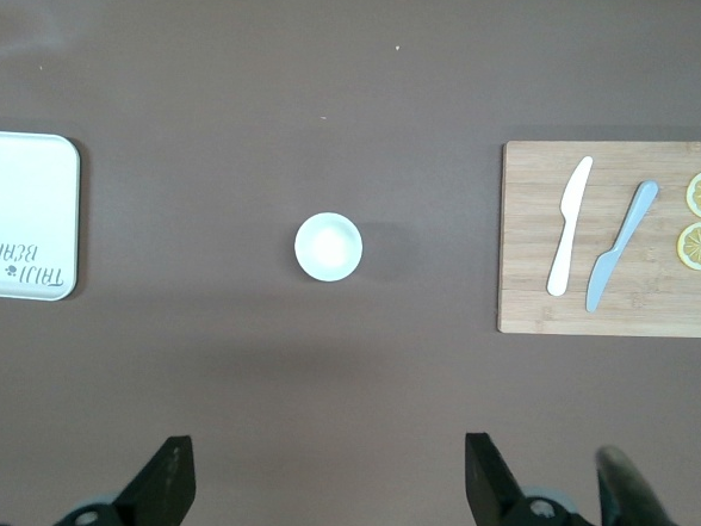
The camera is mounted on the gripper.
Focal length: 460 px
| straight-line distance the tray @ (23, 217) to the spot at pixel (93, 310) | 15.7 cm |
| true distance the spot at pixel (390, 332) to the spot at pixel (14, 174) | 54.6 cm |
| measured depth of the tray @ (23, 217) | 62.8 cm |
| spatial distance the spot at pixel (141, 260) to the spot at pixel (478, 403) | 48.6 cm |
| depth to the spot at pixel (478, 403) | 59.4 cm |
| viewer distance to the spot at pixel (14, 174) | 62.6 cm |
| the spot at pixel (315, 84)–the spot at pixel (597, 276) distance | 42.9 cm |
